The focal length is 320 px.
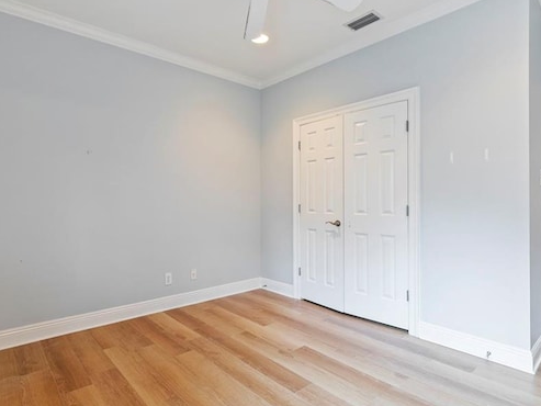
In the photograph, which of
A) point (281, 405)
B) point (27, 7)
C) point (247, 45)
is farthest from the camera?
point (247, 45)

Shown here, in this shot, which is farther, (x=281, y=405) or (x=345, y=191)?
(x=345, y=191)

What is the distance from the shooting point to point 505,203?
8.09ft

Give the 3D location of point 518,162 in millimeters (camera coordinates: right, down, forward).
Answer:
(1726, -281, 2418)

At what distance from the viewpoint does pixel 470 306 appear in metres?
2.62

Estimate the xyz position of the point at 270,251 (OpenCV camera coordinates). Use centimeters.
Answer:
(-2, 65, 425)

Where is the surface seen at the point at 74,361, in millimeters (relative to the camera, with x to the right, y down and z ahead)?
(-1470, 1184, 2247)

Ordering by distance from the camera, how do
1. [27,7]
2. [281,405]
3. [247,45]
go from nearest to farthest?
[281,405] → [27,7] → [247,45]

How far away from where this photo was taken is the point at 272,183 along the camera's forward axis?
4216mm

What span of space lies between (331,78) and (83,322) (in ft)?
11.4

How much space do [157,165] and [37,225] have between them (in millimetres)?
1239

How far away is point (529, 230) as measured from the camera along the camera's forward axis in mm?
2388

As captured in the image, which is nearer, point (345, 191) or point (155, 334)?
point (155, 334)

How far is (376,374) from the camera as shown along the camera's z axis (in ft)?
7.39

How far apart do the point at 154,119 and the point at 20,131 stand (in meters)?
1.21

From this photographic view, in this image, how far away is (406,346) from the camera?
2.71 m

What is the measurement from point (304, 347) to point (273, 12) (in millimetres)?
2800

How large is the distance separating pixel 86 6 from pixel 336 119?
2.52 m

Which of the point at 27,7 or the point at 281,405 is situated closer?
the point at 281,405

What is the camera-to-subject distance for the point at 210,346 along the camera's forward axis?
258cm

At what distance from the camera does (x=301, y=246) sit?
12.8 ft

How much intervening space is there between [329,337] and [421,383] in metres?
0.81

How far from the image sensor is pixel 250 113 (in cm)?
424
